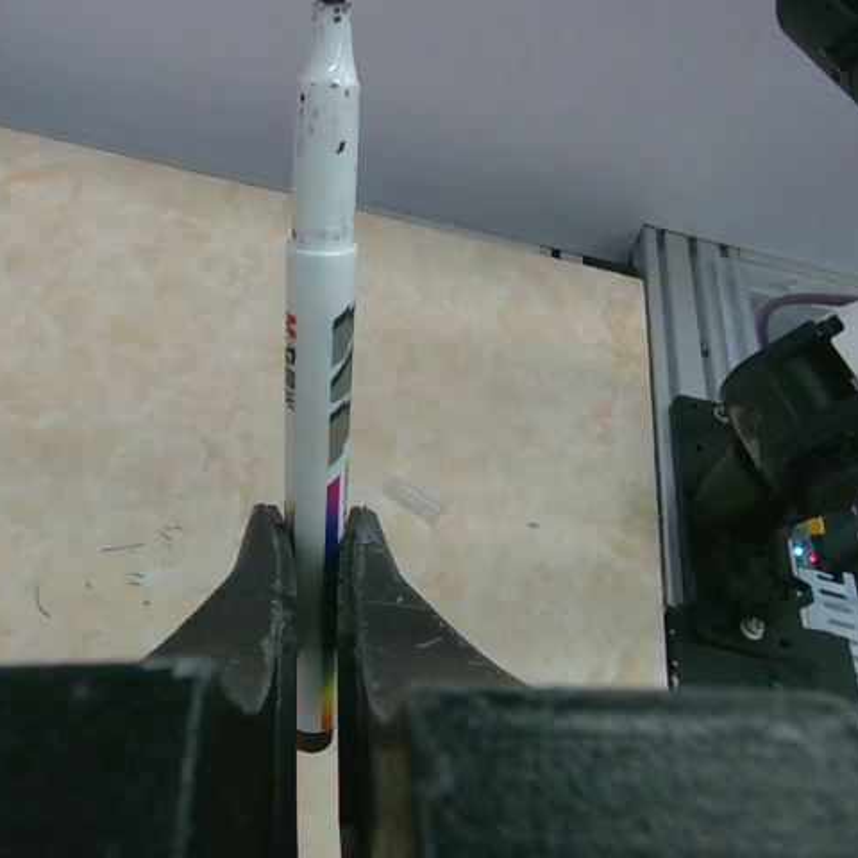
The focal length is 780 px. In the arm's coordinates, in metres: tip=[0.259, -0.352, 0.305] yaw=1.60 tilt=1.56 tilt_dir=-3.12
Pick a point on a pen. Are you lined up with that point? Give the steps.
Pen: at (322, 358)
Where the gripper would land, going straight down: (323, 529)
Error right in the picture ≈ -0.003 m
Error up in the picture ≈ -0.003 m
Picture right, in the arm's axes = (cos(yaw), sin(yaw)) = (cos(1.60), sin(1.60)) = (-0.029, 1.000)
Picture up, in the arm's axes = (-sin(yaw), cos(yaw)) = (-1.000, -0.029)
Move = error right · picture right + error up · picture up = -0.003 · (-0.029, 1.000) + (-0.003) · (-1.000, -0.029) = (0.003, -0.003) m
Target = tip + move = (0.259, -0.352) + (0.003, -0.003) = (0.262, -0.355) m
Distance to move = √(0.003² + (-0.003)²) = 0.004 m
Lined up (within 0.02 m)? 0.004 < 0.02, so yes
